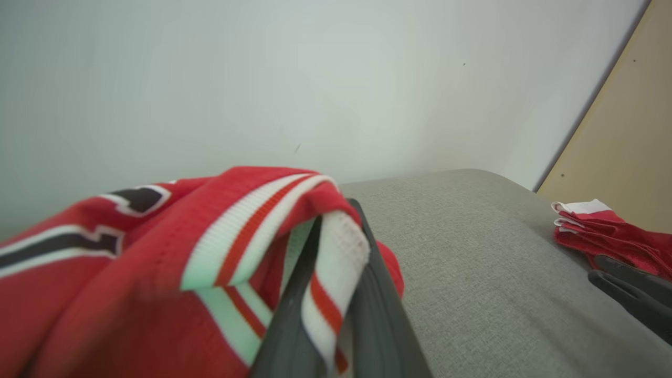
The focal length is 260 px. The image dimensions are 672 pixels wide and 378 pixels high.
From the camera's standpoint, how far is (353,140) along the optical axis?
1.690 feet

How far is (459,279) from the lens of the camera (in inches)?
8.98

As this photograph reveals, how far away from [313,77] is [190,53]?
0.17m

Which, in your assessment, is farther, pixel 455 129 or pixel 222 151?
pixel 455 129

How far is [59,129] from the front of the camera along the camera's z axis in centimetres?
28.2

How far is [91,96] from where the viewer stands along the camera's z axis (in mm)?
284

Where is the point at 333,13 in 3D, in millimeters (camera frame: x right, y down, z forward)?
(0, -252, 378)

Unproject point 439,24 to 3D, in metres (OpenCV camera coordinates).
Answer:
(0.202, -0.300, 0.478)

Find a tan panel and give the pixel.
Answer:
(625, 136)

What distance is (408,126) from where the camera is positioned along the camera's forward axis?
22.30 inches

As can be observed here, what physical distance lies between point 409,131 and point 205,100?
41.7cm

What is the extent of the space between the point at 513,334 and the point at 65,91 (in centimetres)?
49.2

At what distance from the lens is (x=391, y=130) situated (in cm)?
55.2

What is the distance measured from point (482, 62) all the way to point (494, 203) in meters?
0.36

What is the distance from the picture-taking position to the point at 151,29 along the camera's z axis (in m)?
0.28

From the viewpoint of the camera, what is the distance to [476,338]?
0.579 feet

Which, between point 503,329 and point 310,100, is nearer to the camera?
point 503,329

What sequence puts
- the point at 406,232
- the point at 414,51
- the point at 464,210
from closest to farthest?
the point at 406,232, the point at 464,210, the point at 414,51
